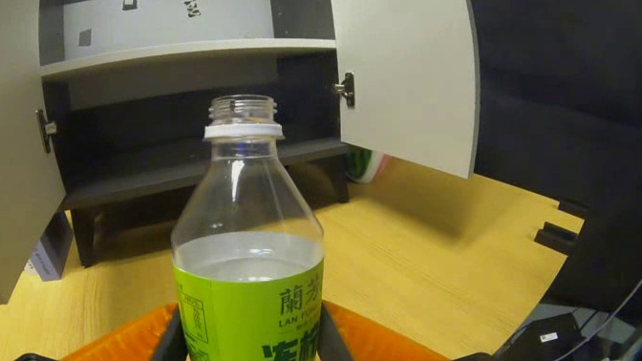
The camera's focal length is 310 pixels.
How far would I have to move to get from the grey cabinet at <188, 53> to the wooden table at <435, 259> in a straight line? No need to be exact.
~47 centimeters
Which is the more faraway one, the wooden table at <435, 259> or the grey cabinet at <188, 53>?
The wooden table
Please estimate how far the surface at <478, 242> lies from the surface at <369, 281>. No need to be exact.
~21 centimeters
Tell me which of the surface at <196, 208> and the surface at <369, 281> sits nearer to the lens.
The surface at <196, 208>
distance from camera to the surface at <183, 88>? No need to be exact.
~57 centimeters
What's the range from the camera to the surface at <119, 40>? No need to be exact.
~47 centimeters
Distance from camera to the surface at <478, 242>: does it exceed 57 centimeters?
Nope
Give me the range from the camera to the surface at <251, 215>. No need to be exact.
~11 centimeters
